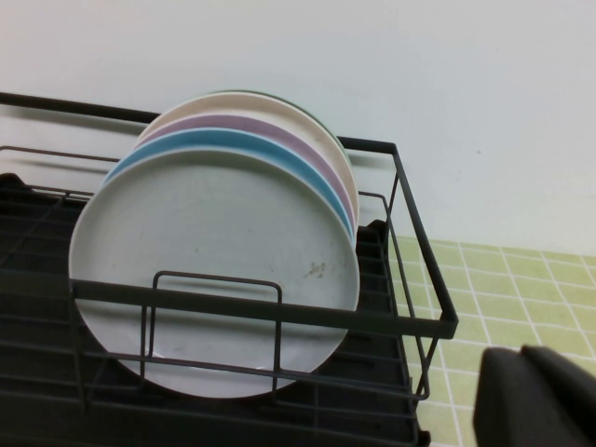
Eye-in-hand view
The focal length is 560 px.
Which is nearer to the camera, would you say: point 512,47 or point 190,102? Reply in plain English. Going with point 190,102.
How do point 16,367 and point 398,282 compare, which is closer to the camera? Reply in plain English. Pretty sure it's point 16,367.
Is it more than 10 inches from the camera to point 24,357? (yes/no) yes
Determine whether point 258,153 is located at a distance greater than 6.7 inches from the camera. (yes/no) yes
